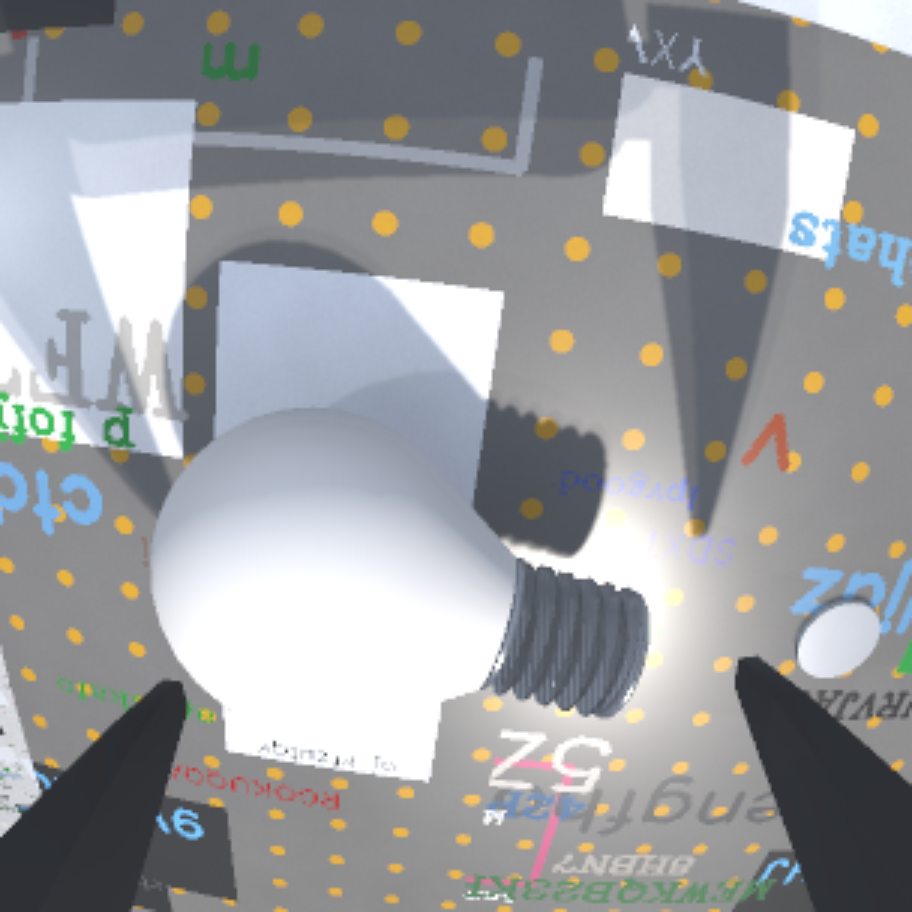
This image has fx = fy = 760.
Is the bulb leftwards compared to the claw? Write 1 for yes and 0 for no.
1
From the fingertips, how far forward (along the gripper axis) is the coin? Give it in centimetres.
2.5 cm
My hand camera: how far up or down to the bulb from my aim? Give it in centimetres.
Up 3.6 cm
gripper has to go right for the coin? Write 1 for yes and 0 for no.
1
